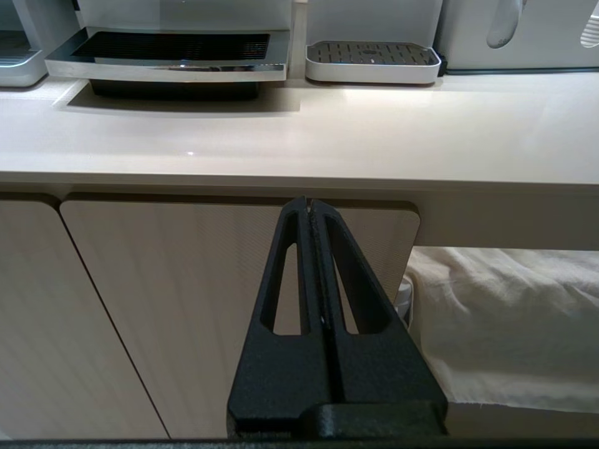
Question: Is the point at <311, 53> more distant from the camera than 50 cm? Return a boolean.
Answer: True

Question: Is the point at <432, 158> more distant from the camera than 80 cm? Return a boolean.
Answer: False

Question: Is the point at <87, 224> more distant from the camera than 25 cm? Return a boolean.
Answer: True

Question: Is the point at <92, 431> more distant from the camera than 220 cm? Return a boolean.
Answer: False

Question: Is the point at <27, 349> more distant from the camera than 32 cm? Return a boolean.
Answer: True

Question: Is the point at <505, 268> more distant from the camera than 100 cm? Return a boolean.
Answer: False

